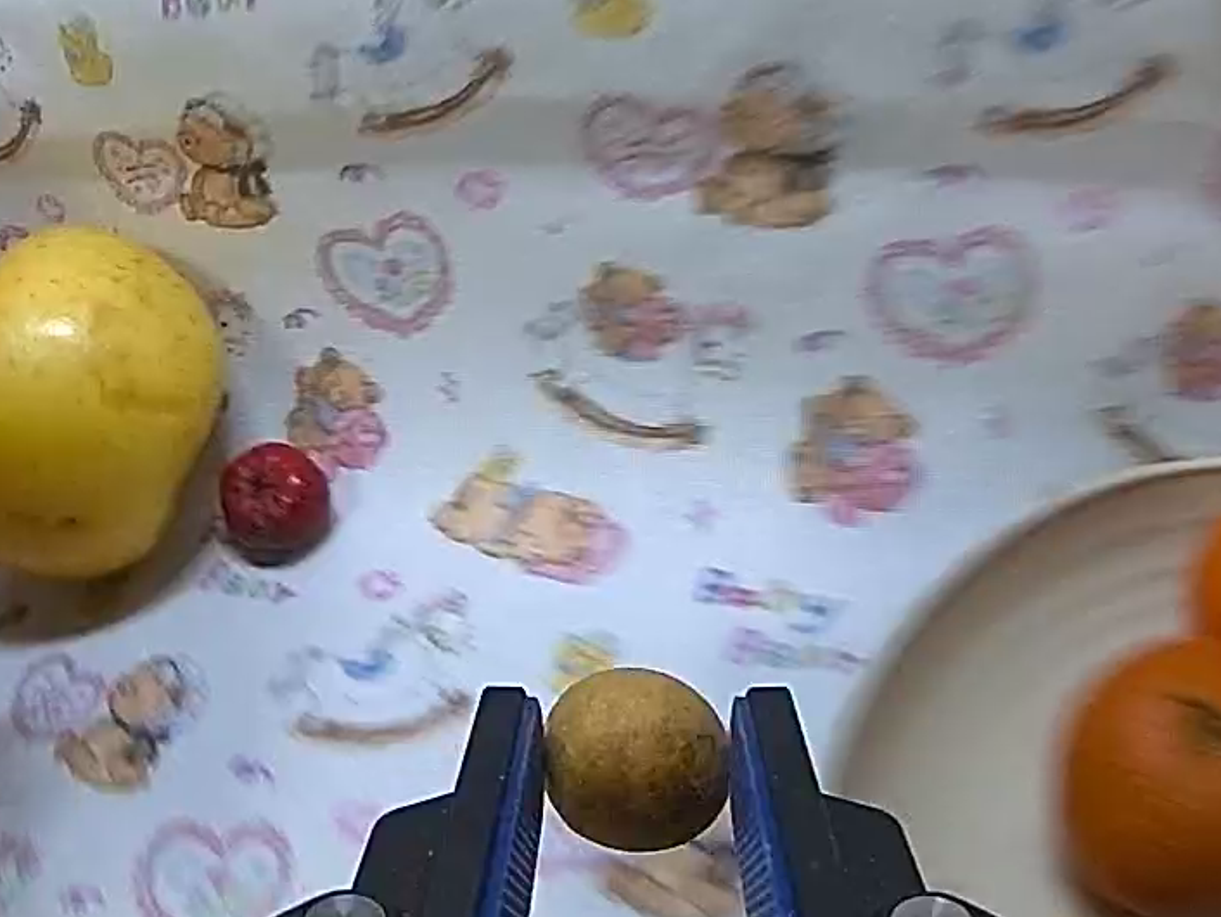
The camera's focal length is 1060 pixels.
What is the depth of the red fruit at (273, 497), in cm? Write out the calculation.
Actual span ~ 2.9 cm
Endpoints: (267, 444), (282, 561)
Span in the image = sqrt((282 - 267)**2 + (561 - 444)**2) = 118 px
Distance = focal length * actual span / span in the image = 1060 * 2.9 / 118 = 26.1 cm
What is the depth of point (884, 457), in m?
0.240
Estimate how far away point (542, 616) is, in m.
0.233
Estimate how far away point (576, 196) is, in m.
0.229
